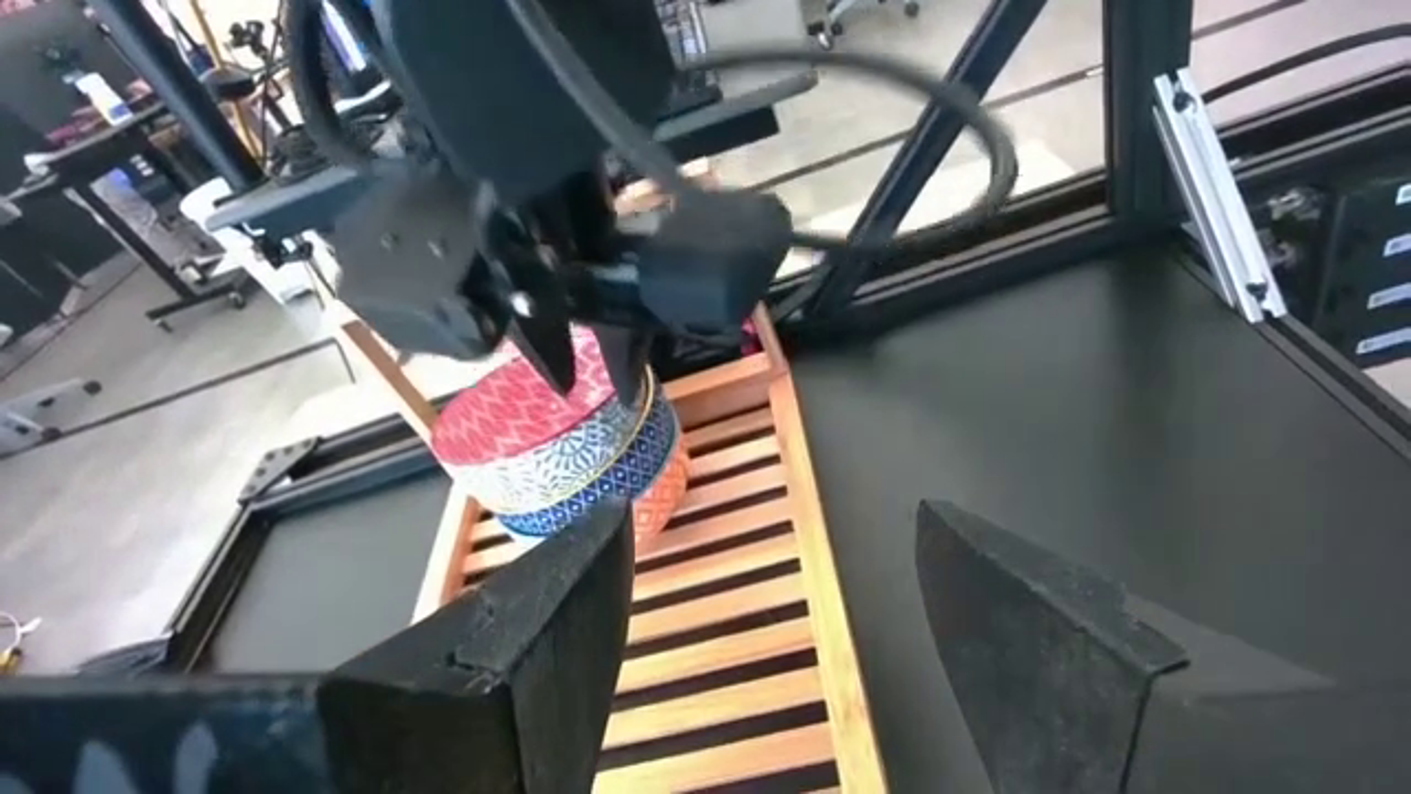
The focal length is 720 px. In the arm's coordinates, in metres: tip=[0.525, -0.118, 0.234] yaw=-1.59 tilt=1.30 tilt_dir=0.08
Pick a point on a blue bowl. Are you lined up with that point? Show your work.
Blue bowl: pixel (596, 468)
Spot straight below the gripper: below the image
Offset right in the image ≈ -0.116 m
Offset up in the image ≈ 0.188 m
Image right, in the arm's axes = (cos(yaw), sin(yaw)) = (cos(-1.59), sin(-1.59)) = (-0.019, -1.000)
Image up, in the arm's axes = (-sin(yaw), cos(yaw)) = (1.000, -0.019)
Move = offset right * image right + offset up * image up = -0.116 * (-0.019, -1.000) + 0.188 * (1.000, -0.019) = (0.190, 0.112) m
New position = tip + move = (0.525, -0.118) + (0.190, 0.112) = (0.715, -0.006) m
Length of the move = sqrt(0.190^2 + 0.112^2) = 0.221 m
Lined up (within 0.02 m)? 0.221 >= 0.02, so no
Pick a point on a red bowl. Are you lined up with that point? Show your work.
Red bowl: pixel (512, 413)
Spot straight below the gripper: below the image
Offset right in the image ≈ -0.155 m
Offset up in the image ≈ 0.216 m
Image right, in the arm's axes = (cos(yaw), sin(yaw)) = (cos(-1.59), sin(-1.59)) = (-0.019, -1.000)
Image up, in the arm's axes = (-sin(yaw), cos(yaw)) = (1.000, -0.019)
Move = offset right * image right + offset up * image up = -0.155 * (-0.019, -1.000) + 0.216 * (1.000, -0.019) = (0.219, 0.151) m
New position = tip + move = (0.525, -0.118) + (0.219, 0.151) = (0.744, 0.033) m
Length of the move = sqrt(0.219^2 + 0.151^2) = 0.266 m
Lined up (within 0.02 m)? 0.266 >= 0.02, so no
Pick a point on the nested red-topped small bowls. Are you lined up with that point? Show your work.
Nested red-topped small bowls: pixel (552, 431)
Spot straight below the gripper: below the image
Offset right in the image ≈ -0.126 m
Offset up in the image ≈ 0.188 m
Image right, in the arm's axes = (cos(yaw), sin(yaw)) = (cos(-1.59), sin(-1.59)) = (-0.019, -1.000)
Image up, in the arm's axes = (-sin(yaw), cos(yaw)) = (1.000, -0.019)
Move = offset right * image right + offset up * image up = -0.126 * (-0.019, -1.000) + 0.188 * (1.000, -0.019) = (0.190, 0.122) m
New position = tip + move = (0.525, -0.118) + (0.190, 0.122) = (0.715, 0.004) m
Length of the move = sqrt(0.190^2 + 0.122^2) = 0.226 m
Lined up (within 0.02 m)? 0.226 >= 0.02, so no
